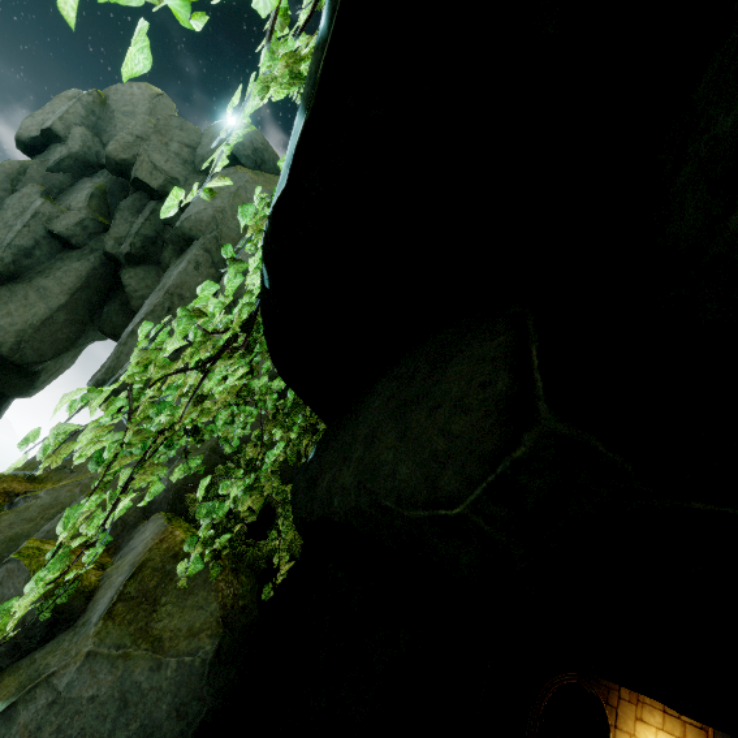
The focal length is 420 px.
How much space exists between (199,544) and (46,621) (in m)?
1.51

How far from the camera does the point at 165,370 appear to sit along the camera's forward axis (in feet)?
8.38

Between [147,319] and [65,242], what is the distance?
6022 mm

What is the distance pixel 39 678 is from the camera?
3.30 metres

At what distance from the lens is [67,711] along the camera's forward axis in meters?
3.21

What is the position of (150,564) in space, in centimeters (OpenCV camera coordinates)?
(-221, 199, 416)

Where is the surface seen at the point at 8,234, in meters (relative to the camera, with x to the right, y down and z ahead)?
(-10.92, -4.04, 12.61)

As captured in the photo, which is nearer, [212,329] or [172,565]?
[212,329]

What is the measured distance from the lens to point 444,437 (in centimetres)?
156

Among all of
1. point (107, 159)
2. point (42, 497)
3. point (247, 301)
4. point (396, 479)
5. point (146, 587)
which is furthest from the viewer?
point (107, 159)

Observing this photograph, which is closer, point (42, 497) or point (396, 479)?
point (396, 479)

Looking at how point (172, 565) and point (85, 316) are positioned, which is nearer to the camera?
point (172, 565)

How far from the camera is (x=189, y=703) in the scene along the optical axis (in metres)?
3.42

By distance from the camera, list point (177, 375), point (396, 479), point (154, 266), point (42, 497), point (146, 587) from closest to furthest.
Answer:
point (396, 479), point (177, 375), point (146, 587), point (42, 497), point (154, 266)

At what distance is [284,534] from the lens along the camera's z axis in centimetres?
484

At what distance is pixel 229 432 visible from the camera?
424cm

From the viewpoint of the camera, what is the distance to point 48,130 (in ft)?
48.2

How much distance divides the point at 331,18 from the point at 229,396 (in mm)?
2729

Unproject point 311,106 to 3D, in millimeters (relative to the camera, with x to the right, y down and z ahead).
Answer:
(-223, -1032, 1660)

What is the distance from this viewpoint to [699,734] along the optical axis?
9883 millimetres

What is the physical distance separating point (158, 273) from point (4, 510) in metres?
7.99

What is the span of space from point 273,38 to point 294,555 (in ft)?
17.0

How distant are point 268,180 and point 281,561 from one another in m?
11.9
